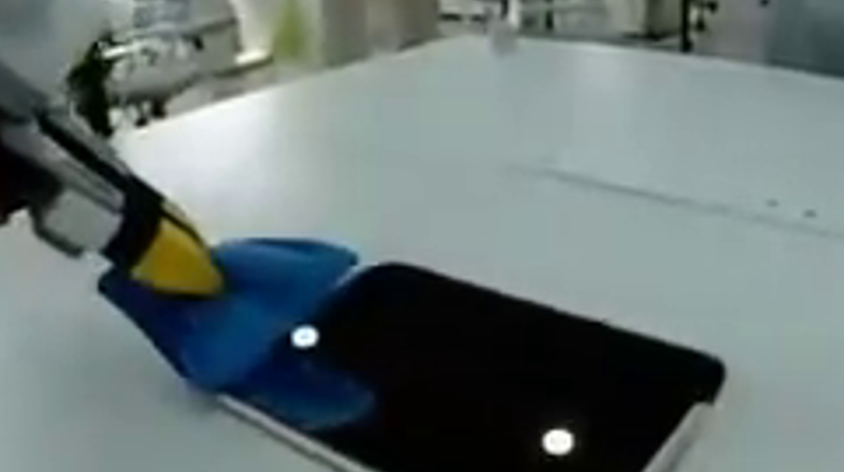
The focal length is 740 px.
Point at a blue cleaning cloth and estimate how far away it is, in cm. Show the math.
Pixel: (225, 340)
Opposite edges: (224, 242), (240, 395)
Size in pixels = √((240 − 224)² + (395 − 242)²) = 154 px
Physical size ≈ 7.7 cm
Depth = focal length × physical size ÷ size in pixels = 740 × 7.7 ÷ 154 = 37.0 cm
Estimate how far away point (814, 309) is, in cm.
37.7
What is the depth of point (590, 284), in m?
0.432
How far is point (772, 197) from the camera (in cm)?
53.6
